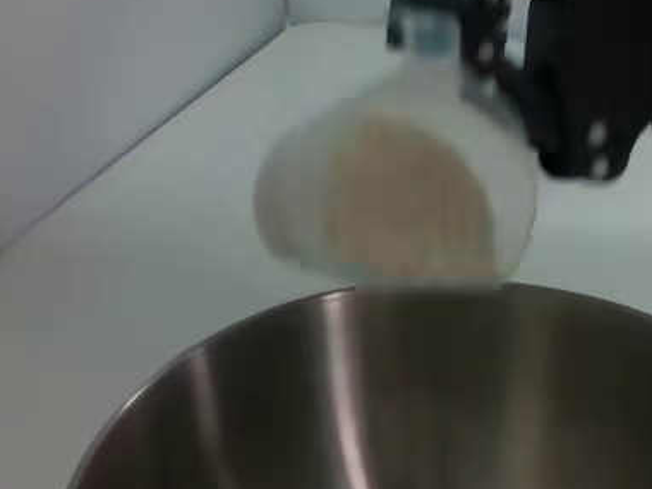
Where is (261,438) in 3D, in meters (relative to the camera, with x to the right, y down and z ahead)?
(-0.022, 0.067, 0.361)

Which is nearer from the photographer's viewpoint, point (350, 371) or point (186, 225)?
point (350, 371)

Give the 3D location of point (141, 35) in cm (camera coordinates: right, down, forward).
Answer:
(-11.9, -13.5, 67.1)

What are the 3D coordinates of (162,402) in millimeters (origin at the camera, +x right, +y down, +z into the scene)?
(-51, 50, 327)

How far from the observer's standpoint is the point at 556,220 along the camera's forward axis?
1.907ft

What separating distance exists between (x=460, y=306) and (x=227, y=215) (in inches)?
10.05

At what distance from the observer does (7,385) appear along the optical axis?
0.478m

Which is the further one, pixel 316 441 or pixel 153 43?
pixel 153 43

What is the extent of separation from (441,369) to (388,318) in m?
0.027

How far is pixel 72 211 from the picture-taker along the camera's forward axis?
615mm

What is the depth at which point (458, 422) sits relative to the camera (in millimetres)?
382

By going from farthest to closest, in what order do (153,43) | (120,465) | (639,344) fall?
(153,43), (639,344), (120,465)

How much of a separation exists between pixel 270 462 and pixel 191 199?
28.4 cm

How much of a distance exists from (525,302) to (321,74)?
439 mm

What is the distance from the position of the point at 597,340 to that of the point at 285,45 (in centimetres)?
52.3

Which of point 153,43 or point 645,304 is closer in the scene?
point 645,304

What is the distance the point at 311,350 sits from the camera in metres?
0.369

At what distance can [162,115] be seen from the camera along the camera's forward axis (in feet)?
2.334

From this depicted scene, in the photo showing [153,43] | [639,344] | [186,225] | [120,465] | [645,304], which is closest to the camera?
[120,465]

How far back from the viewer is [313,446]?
1.226 ft

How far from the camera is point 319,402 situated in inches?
14.67

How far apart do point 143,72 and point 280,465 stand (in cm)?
38.2

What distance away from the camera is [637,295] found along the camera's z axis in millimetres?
517
